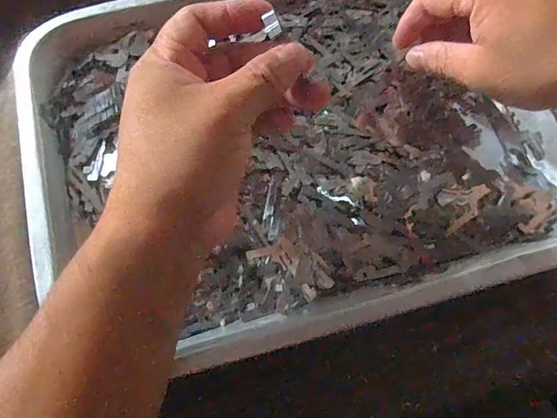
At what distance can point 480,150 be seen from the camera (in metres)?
0.33

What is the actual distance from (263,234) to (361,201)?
0.235ft

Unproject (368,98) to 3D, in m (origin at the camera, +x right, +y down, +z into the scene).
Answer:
(0.067, -0.084, 0.332)

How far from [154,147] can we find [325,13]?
222 mm

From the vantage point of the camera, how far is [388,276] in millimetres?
292

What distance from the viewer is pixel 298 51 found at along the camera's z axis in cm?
22.1

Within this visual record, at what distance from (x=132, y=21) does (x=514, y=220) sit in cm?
31.1

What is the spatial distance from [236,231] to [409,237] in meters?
0.12

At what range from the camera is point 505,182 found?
318mm

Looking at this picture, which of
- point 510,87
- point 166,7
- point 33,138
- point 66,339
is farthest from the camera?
point 166,7

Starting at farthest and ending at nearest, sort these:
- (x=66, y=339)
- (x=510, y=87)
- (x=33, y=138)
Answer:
(x=33, y=138) → (x=510, y=87) → (x=66, y=339)

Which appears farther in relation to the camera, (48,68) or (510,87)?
(48,68)

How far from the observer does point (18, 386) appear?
19.1cm

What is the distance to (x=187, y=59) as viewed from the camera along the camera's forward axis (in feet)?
0.72

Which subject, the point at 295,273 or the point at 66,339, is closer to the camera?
the point at 66,339

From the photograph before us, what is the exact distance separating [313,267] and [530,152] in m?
0.18

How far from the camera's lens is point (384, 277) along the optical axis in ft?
0.96

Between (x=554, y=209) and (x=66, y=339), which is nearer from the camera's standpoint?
(x=66, y=339)

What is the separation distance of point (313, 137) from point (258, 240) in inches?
3.39

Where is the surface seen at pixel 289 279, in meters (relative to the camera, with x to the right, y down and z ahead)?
(0.006, 0.045, 0.284)

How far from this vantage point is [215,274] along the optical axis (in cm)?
28.4

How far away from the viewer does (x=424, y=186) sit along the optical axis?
311 mm

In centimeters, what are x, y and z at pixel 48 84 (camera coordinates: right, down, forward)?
(-16.7, -9.0, 30.4)
